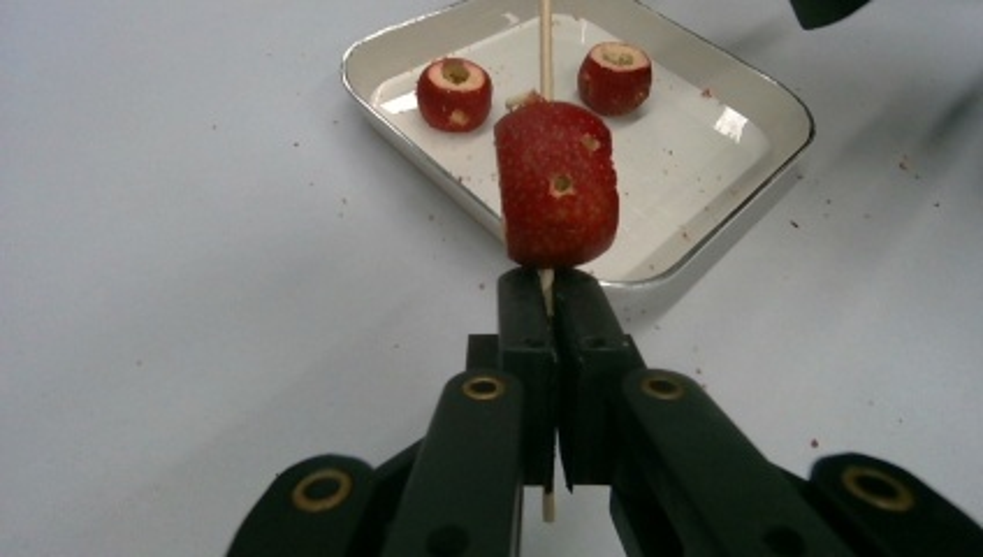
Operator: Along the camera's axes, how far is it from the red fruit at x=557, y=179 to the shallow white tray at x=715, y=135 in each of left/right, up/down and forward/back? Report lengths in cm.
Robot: 8.6 centimeters right, then 4.6 centimeters up, then 13.7 centimeters forward
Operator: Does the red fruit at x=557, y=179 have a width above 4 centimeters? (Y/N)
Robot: N
